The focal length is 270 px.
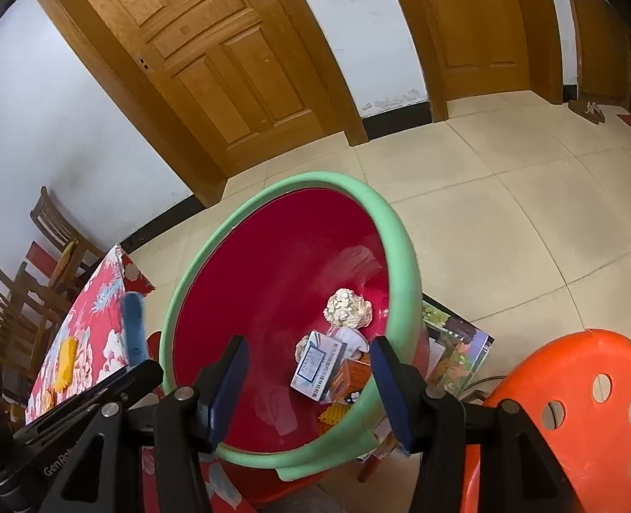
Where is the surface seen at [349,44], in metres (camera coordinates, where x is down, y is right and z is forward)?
(-0.882, 0.146, 0.846)

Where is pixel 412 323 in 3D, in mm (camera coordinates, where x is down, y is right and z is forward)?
(34, 51, 130)

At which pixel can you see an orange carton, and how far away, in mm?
(354, 377), 301 mm

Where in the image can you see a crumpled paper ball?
(348, 308)

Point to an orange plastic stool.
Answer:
(573, 398)

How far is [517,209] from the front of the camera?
2.307 feet

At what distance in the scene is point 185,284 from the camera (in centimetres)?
26.7

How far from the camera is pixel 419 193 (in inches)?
35.94

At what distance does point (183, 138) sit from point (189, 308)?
4.426 ft

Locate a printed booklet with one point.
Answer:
[455, 344]

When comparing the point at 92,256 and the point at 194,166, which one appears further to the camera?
the point at 92,256

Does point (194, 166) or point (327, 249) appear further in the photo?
point (194, 166)

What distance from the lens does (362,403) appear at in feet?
0.398

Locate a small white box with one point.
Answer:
(318, 368)

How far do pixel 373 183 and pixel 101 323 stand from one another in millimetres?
1003

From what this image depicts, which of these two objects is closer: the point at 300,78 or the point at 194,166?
the point at 300,78

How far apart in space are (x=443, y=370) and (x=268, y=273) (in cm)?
28.0

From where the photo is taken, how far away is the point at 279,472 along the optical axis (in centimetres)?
13.5

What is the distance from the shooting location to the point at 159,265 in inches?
54.86

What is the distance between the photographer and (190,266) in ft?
0.899

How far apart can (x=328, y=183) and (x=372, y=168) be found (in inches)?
38.39

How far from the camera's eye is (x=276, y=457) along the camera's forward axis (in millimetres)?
128
